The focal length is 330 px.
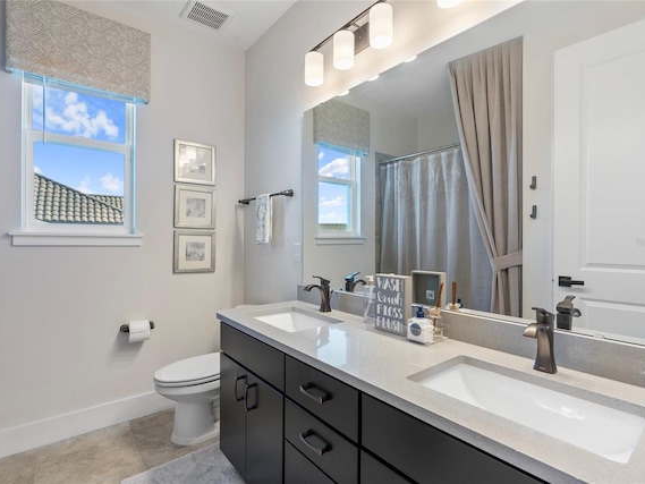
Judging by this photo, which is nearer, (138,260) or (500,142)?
(500,142)

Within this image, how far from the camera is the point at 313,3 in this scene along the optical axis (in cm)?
204

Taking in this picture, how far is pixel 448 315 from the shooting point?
4.32 ft

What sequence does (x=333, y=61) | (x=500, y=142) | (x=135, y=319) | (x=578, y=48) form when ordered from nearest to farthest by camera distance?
(x=578, y=48) < (x=500, y=142) < (x=333, y=61) < (x=135, y=319)

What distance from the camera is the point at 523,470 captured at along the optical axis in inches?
23.6

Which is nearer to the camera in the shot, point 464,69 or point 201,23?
point 464,69

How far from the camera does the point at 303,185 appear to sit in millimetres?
2144

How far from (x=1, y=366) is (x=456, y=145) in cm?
268

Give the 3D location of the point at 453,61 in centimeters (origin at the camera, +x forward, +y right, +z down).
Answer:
(136, 53, -73)

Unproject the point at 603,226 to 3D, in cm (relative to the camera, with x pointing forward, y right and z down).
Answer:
(98, 81, -5)

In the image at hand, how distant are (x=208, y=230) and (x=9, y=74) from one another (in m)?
1.45

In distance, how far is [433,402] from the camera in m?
0.77

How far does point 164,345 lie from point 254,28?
243cm

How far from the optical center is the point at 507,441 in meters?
0.63

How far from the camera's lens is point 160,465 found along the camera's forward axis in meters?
1.77

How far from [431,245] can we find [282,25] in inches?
74.7

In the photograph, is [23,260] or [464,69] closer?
[464,69]

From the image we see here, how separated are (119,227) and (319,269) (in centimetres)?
143

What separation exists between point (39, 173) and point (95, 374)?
4.35 feet

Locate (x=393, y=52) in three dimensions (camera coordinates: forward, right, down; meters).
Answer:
(1.60, 0.34, -0.91)

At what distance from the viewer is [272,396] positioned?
4.23 feet

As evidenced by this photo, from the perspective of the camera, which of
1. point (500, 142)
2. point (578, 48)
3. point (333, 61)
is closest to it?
point (578, 48)

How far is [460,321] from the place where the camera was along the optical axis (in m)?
1.27
